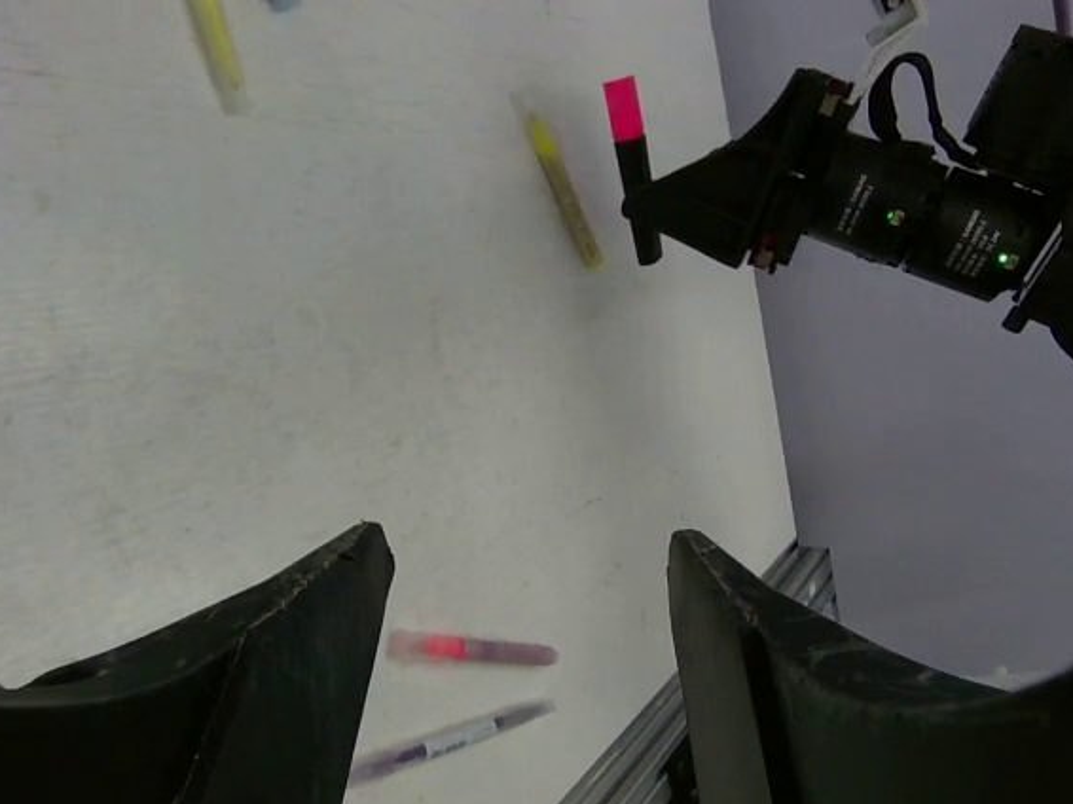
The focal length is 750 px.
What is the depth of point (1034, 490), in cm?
70.0
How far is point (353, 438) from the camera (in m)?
0.334
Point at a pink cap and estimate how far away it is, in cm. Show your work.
Position in the image: (622, 93)
Edges: (618, 80), (630, 139)
Size in pixels = sqrt((630 - 618)^2 + (139 - 80)^2) = 60 px
Physical size: about 3.1 cm
Depth = focal length * physical size / size in pixels = 750 * 3.1 / 60 = 38.8 cm
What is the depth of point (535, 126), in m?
0.451
